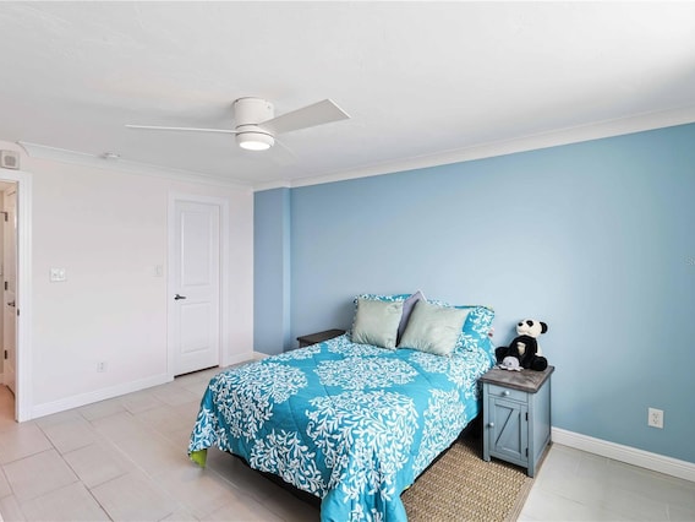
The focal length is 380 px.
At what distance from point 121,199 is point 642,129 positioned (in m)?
4.44

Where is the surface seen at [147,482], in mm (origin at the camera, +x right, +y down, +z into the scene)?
(-1258, 1387, 2378)

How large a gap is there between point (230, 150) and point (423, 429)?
2.68m

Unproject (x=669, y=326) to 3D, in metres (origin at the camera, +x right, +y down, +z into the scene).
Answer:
(2.09, 0.43, 2.55)

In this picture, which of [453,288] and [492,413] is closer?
[492,413]

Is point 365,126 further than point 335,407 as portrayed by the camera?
Yes

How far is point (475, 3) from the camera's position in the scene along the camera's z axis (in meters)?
1.44

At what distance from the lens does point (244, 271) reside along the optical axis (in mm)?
5036

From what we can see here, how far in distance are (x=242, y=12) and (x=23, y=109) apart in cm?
190

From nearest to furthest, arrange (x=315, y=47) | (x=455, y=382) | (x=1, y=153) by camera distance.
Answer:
1. (x=315, y=47)
2. (x=455, y=382)
3. (x=1, y=153)

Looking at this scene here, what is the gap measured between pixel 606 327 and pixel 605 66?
175 centimetres

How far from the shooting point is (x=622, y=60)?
6.18 feet

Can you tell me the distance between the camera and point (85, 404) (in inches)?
140

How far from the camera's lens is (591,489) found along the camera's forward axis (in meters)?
2.37

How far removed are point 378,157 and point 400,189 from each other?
0.40m

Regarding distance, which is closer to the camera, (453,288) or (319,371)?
(319,371)

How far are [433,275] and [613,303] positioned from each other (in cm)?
139

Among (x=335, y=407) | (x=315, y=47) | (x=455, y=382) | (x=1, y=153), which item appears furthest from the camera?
(x=1, y=153)

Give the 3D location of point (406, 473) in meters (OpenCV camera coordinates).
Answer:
(0.30, 1.09, 1.98)

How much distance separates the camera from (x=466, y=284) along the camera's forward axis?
3.42 metres

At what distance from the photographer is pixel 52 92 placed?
2.13m

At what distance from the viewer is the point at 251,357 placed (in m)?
5.08

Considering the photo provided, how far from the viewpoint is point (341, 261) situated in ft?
14.2
